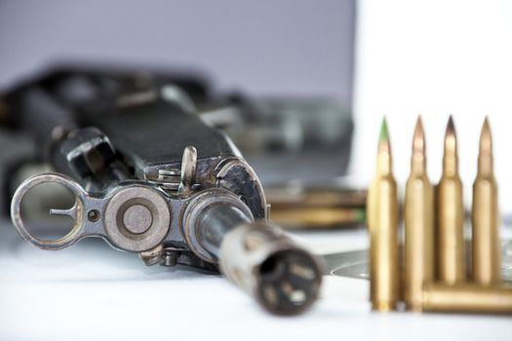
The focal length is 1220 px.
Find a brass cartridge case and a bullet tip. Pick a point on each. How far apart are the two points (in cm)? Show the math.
Brass cartridge case: pixel (418, 225), depth ≈ 37.9 cm
Bullet tip: pixel (486, 138), depth ≈ 38.3 cm
Difference in the image plane ≈ 3.5 cm
Depth difference = 38.3 - 37.9 = 0.4 cm
Straight-line distance = √(difference in the image plane² + depth difference²) = √(3.5² + 0.4²) = 3.5 cm
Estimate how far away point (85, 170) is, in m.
0.454
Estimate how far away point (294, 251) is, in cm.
33.6
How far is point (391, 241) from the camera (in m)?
0.378
